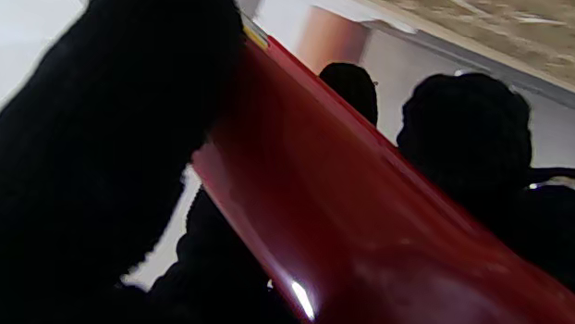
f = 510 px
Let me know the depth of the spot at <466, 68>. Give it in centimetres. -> 55.4 cm
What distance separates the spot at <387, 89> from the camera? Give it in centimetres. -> 54.3 cm
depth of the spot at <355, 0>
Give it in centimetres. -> 48.5 cm
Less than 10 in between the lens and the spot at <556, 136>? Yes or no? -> No
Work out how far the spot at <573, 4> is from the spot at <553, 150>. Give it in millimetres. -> 282 mm
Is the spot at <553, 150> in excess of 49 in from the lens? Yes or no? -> No
